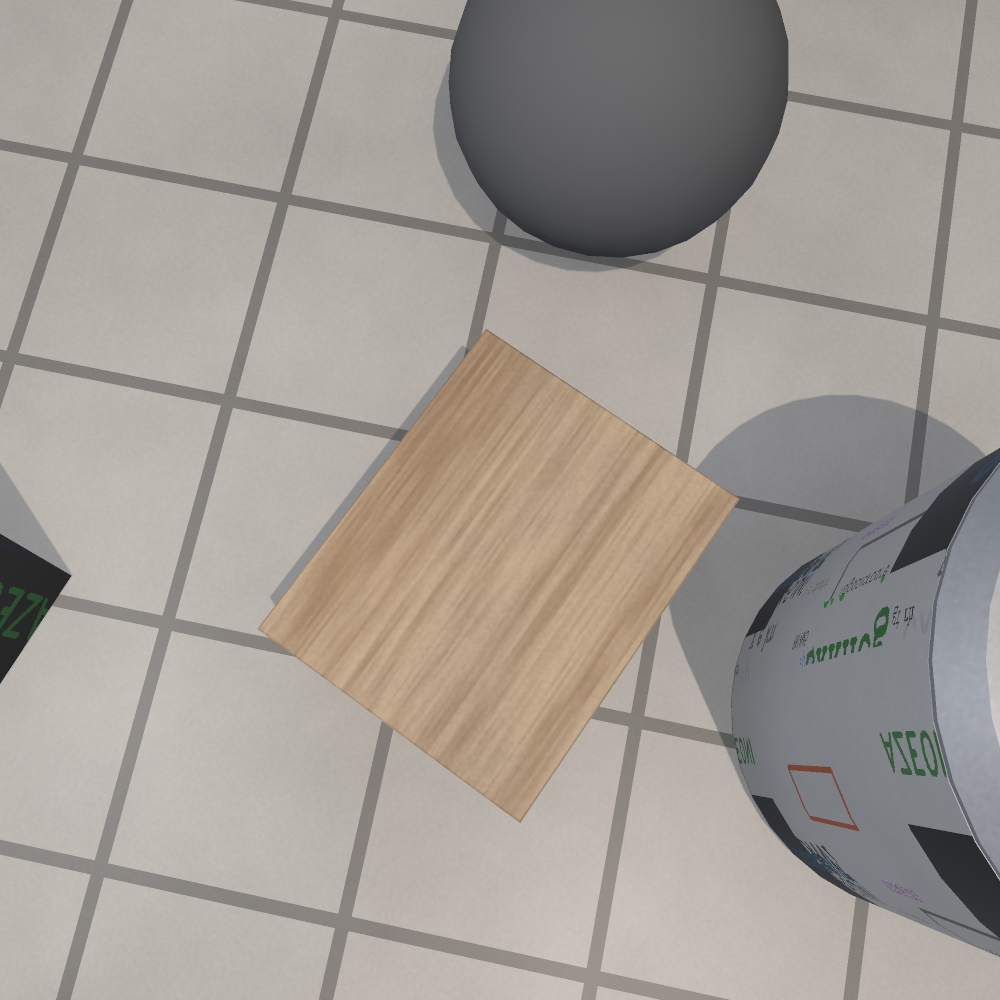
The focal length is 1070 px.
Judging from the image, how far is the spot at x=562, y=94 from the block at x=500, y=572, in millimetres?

83 millimeters

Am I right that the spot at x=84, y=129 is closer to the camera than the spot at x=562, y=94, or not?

no

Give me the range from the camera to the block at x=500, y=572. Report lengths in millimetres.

183 millimeters

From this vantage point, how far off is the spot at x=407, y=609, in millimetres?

182 millimeters

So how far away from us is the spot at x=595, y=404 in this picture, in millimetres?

190 millimeters

